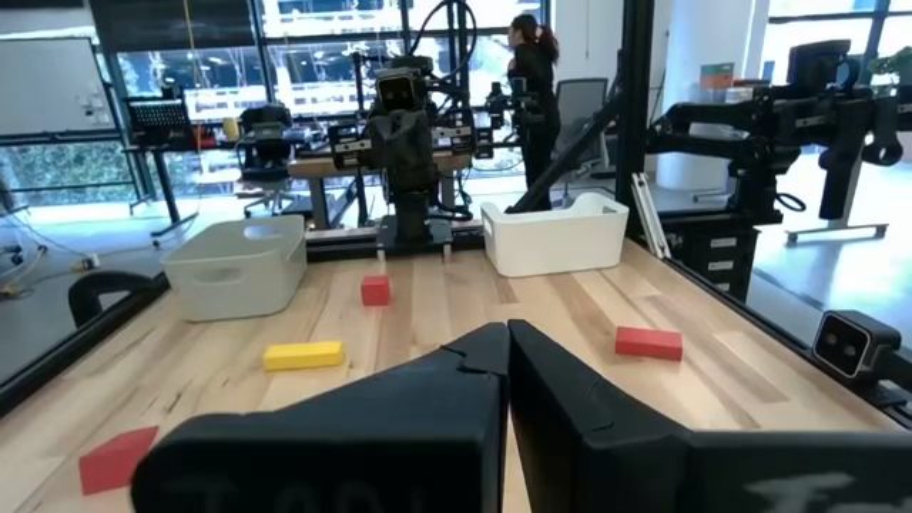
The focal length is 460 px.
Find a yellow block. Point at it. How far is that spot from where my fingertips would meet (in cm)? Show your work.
Where the fingertips would meet: at (503, 341), depth ≈ 11.0 cm
Yellow block: at (287, 356), depth ≈ 45.0 cm
Forward = object depth − fingertip depth = 45.0 − 11.0 = 34.0 cm
Right of the fingertips ≈ -18.0 cm
Down from the fingertips ≈ 7.5 cm
Total distance = √(forward² + right² + down²) = √(34.0² + (-18.0)² + 7.5²) = 39.2 cm
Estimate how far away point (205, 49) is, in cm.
360.5
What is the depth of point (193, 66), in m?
3.650
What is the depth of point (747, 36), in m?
3.456
